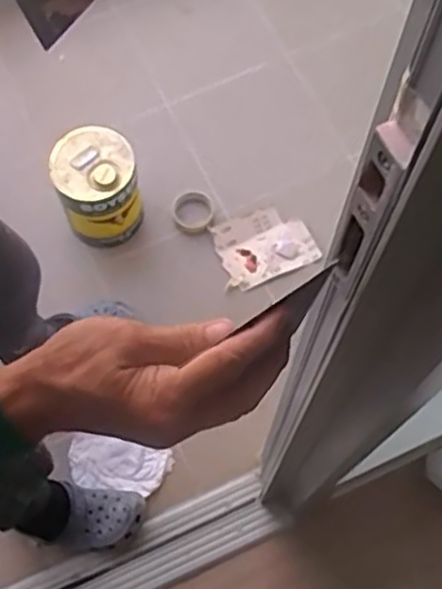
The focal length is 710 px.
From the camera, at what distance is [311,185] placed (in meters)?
1.518

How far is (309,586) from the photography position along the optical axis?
1162 millimetres

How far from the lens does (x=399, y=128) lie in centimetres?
32.4

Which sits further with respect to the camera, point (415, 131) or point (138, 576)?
point (138, 576)

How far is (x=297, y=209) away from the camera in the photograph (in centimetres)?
148.6

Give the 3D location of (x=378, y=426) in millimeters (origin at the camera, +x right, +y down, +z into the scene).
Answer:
(196, 167, 891)

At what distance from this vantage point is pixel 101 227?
4.580ft

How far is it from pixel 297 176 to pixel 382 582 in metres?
0.823

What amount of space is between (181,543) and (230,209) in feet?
2.229

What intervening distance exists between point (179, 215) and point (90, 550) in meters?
0.685

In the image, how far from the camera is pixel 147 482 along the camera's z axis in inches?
49.01

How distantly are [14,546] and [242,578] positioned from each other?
16.32 inches

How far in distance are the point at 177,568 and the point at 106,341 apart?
0.922 m

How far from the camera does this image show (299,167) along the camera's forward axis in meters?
1.546

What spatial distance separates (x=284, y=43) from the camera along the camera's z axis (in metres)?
1.641

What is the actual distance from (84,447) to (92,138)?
1.888 feet

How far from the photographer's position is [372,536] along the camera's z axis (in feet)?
3.972

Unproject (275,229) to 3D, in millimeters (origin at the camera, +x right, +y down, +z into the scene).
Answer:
(108, -128, 1465)

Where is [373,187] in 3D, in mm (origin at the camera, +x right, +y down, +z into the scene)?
(76, -53, 365)
